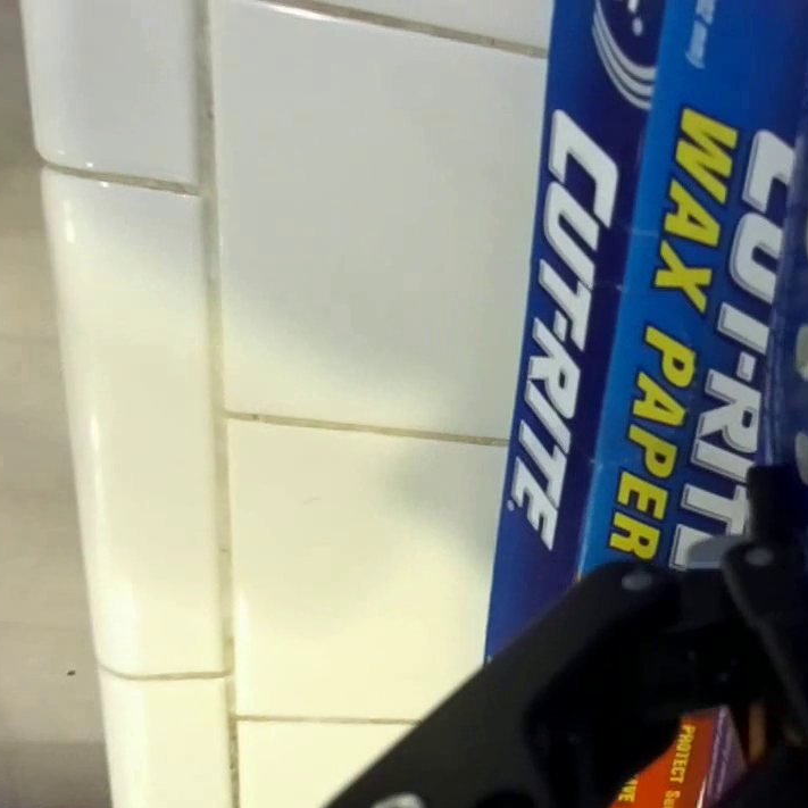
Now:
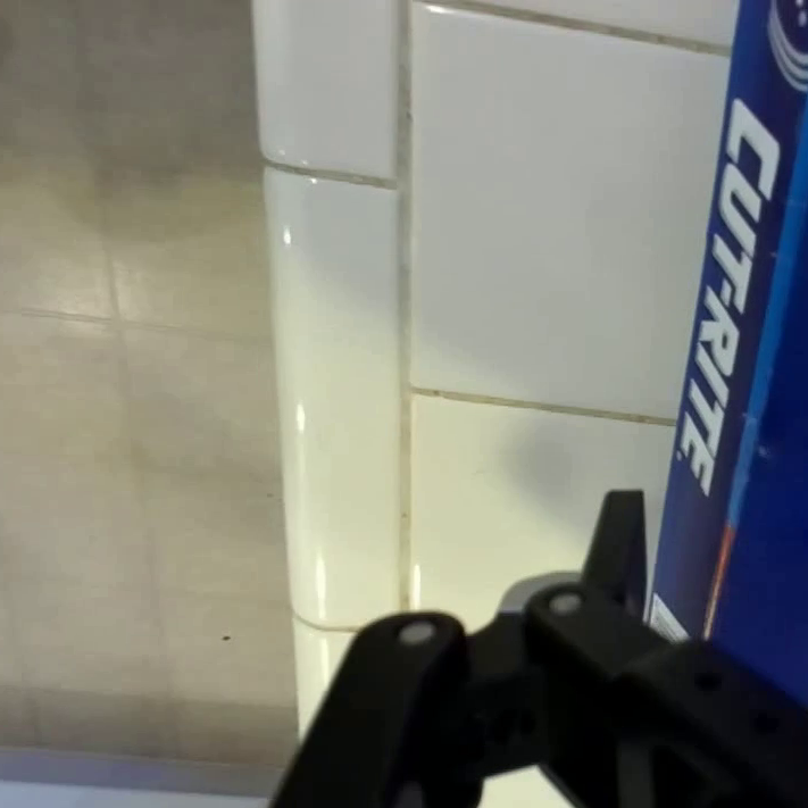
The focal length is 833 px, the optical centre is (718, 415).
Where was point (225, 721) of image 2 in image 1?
[72, 763]
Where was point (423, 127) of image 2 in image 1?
[227, 128]
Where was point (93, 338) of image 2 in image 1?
out of view
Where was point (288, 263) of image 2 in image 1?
[72, 275]
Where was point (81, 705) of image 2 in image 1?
out of view
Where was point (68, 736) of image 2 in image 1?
out of view
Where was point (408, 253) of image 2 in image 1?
[216, 266]
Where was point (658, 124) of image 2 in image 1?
[493, 131]
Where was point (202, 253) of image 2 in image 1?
[36, 253]
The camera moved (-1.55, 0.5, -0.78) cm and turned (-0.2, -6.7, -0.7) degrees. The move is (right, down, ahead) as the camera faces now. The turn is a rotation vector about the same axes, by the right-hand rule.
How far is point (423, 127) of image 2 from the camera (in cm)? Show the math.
Same point in image 1: (227, 128)
Lens distortion: small
With the camera's turn undone = (227, 128) rotated by (0.2, 6.7, 0.7) degrees = (353, 136)
Parallax in x = 353 - 423 = -70 px
Pixels from centre = 353 - 718 = -365 px
Depth = (focal length * move right - pixels from centre * move ahead) / parallax = (833 * (-1.55) - (-365) * (-0.78)) / (-70) = (-1291.15 - 284.7) / (-70) = -1575.85 / (-70) = 22.5 cm
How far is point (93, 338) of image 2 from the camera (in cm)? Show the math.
Same point in image 1: out of view, so can't triangulate
Depth ≈ 117.7 cm
